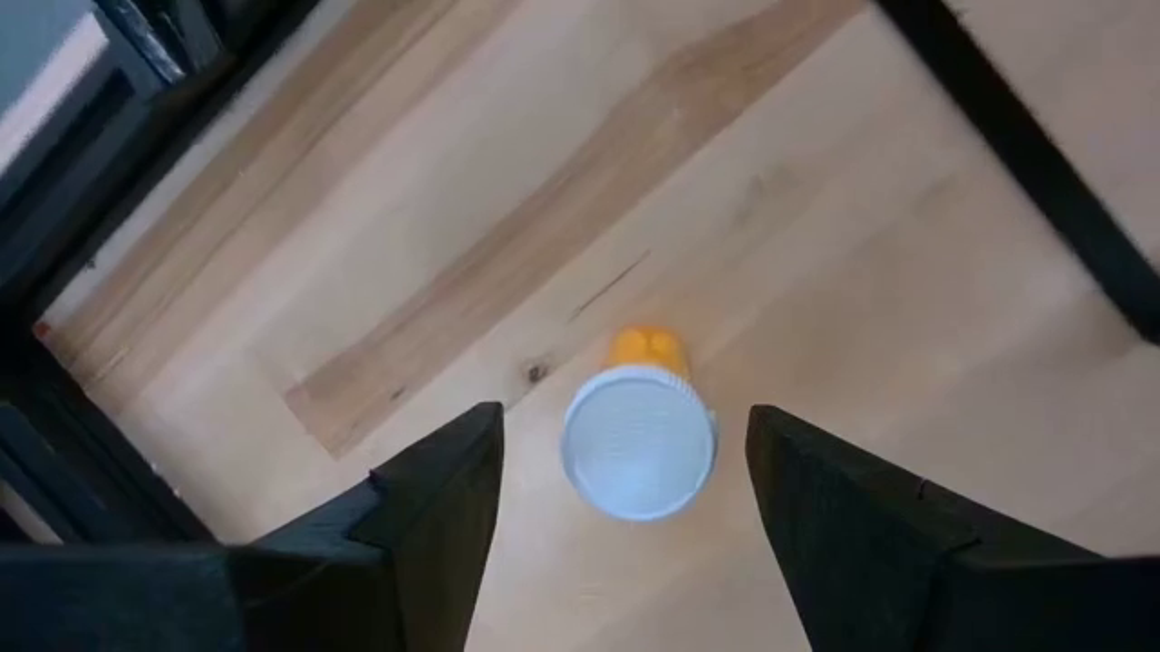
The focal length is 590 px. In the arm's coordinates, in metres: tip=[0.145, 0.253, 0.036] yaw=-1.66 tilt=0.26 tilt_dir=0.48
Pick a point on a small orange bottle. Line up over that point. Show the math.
Small orange bottle: at (633, 435)
Spot straight below the gripper: (638, 433)
Gap right in the picture ≈ 0.000 m
Gap up in the picture ≈ 0.004 m
Picture right, in the arm's axes = (cos(yaw), sin(yaw)) = (cos(-1.66), sin(-1.66)) = (-0.089, -0.996)
Picture up, in the arm's axes = (-sin(yaw), cos(yaw)) = (0.996, -0.089)
Move = gap right × picture right + gap up × picture up = 0.000 × (-0.089, -0.996) + 0.004 × (0.996, -0.089) = (0.004, 0.000) m
Target = tip + move = (0.145, 0.253) + (0.004, 0.000) = (0.149, 0.253) m
Distance to move = √(0.004² + 0.000²) = 0.004 m
Lined up before the move (within 0.02 m)? 0.004 < 0.02, so yes
